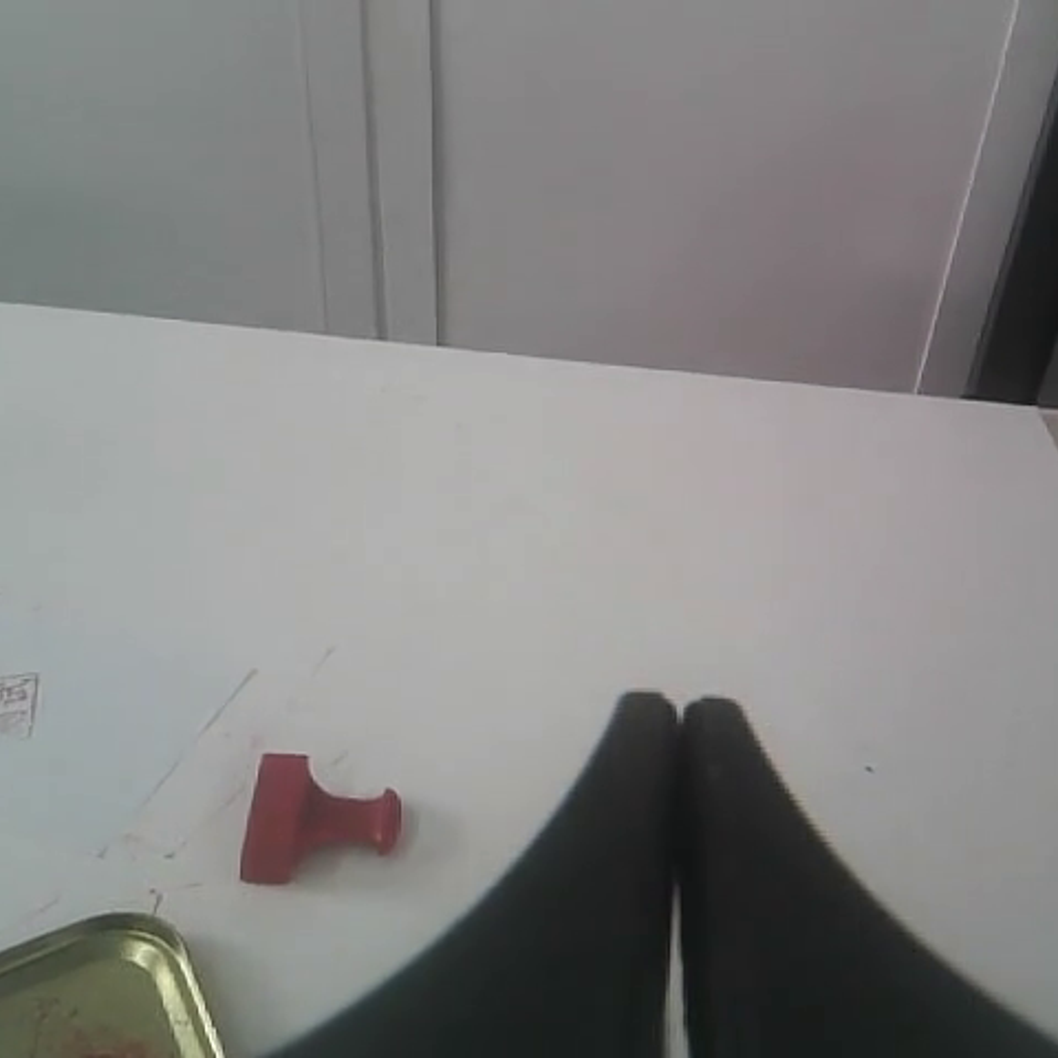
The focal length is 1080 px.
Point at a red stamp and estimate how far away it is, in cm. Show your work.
Location: (316, 818)
Edges: (250, 814), (397, 842)
Size in pixels = sqrt((397 - 250)^2 + (842 - 814)^2) = 150 px
True size: about 5.3 cm
Distance from the camera = focal length * true size / size in pixels = 1080 * 5.3 / 150 = 38.2 cm
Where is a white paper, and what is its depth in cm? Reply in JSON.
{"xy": [65, 730], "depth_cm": 44.5}
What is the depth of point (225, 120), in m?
0.843
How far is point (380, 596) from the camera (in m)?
0.531
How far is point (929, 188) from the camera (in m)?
0.884
